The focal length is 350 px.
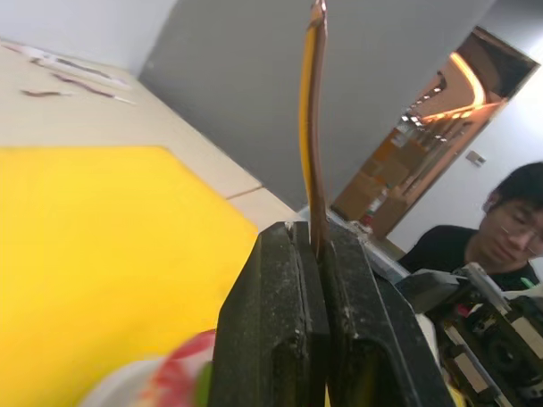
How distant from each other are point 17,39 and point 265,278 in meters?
0.67

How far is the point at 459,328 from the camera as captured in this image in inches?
7.66

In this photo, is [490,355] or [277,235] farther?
[490,355]

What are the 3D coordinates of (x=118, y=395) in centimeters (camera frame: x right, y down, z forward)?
(-7.4, 9.3, 16.9)

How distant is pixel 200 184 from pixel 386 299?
437mm

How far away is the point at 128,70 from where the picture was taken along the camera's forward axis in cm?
78.9

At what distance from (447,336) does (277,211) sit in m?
0.44

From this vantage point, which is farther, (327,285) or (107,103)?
(107,103)

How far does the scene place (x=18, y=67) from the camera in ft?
1.58

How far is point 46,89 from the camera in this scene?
1.567ft

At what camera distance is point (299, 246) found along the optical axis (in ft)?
0.24

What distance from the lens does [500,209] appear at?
0.84 meters

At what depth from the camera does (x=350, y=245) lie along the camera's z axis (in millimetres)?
74

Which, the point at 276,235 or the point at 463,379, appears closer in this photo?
the point at 276,235

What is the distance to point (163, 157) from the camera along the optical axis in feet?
1.58

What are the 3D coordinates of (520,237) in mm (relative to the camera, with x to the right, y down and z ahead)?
(586, 81, 819)
